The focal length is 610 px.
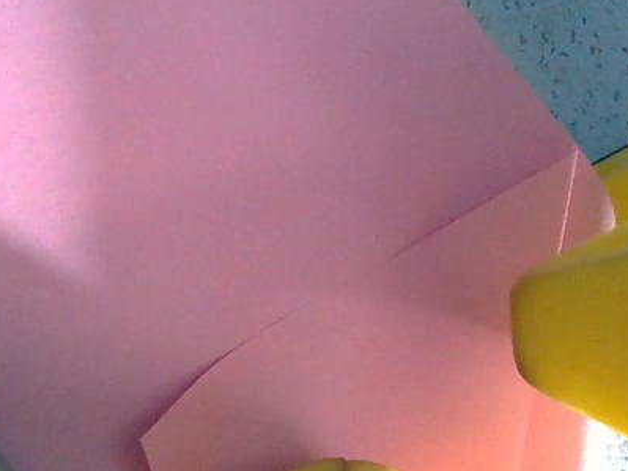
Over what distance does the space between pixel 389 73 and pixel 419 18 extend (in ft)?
0.053

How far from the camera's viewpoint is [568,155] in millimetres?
139

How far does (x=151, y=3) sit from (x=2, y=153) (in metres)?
0.031

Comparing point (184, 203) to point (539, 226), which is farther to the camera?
point (539, 226)

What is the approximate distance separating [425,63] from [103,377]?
8.3 cm

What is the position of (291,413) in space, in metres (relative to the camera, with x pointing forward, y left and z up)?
(0.092, 0.003, -0.027)

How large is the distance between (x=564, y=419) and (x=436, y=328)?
0.127ft

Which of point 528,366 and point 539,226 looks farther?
point 539,226

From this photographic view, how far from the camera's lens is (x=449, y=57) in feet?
0.410

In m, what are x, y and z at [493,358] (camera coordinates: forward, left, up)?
(0.115, -0.034, -0.024)

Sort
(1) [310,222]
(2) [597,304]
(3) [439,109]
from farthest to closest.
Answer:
1. (3) [439,109]
2. (1) [310,222]
3. (2) [597,304]

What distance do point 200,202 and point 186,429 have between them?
0.032 metres

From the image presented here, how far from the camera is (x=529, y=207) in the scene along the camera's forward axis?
129 millimetres

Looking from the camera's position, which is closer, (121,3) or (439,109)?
(121,3)

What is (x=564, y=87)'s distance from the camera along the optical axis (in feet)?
0.477

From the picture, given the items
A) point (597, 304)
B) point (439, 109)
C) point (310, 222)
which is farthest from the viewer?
point (439, 109)

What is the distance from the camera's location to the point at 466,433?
108 mm

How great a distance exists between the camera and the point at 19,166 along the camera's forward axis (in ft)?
0.256

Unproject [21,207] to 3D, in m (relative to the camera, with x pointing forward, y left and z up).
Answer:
(0.077, 0.036, 0.003)

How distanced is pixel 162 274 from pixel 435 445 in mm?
55

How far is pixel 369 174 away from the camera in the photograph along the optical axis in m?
0.108

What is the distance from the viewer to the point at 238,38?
0.322ft

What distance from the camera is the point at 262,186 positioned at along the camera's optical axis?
9.6 centimetres
